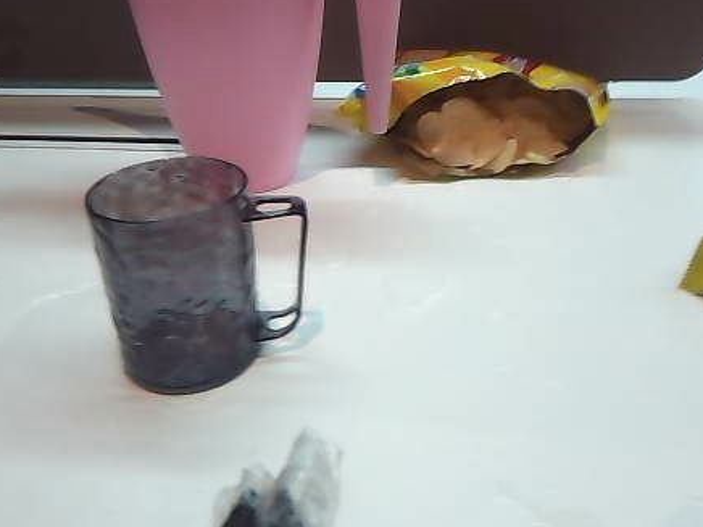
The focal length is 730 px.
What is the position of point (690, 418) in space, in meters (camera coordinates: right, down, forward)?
(0.153, 0.070, 0.342)

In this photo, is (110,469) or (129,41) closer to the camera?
(110,469)

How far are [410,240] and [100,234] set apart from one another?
0.22 metres

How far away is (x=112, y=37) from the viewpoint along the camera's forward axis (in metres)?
0.76

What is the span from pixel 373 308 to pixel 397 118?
0.23m

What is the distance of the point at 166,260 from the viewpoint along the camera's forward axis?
1.077 feet

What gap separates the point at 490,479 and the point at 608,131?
0.43 metres

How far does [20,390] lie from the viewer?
1.231 ft

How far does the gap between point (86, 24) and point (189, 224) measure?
53.7cm

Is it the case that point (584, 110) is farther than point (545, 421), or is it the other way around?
point (584, 110)

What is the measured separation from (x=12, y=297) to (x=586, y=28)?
54.5cm

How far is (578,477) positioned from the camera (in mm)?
314

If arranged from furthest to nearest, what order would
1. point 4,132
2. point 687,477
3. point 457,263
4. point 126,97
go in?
point 126,97
point 4,132
point 457,263
point 687,477

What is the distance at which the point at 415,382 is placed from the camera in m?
0.37

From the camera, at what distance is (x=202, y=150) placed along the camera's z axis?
0.56 meters

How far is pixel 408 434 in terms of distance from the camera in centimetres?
33.9

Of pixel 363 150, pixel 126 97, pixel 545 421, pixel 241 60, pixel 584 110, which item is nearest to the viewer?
pixel 545 421

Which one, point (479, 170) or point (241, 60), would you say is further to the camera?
point (479, 170)

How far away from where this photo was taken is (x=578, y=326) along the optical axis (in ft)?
1.33

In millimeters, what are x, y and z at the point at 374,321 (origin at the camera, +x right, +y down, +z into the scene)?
(13, 33, 416)

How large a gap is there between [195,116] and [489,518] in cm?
36.1

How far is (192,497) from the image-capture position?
313 millimetres

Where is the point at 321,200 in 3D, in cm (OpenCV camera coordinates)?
(-2.3, -4.8, 55.6)
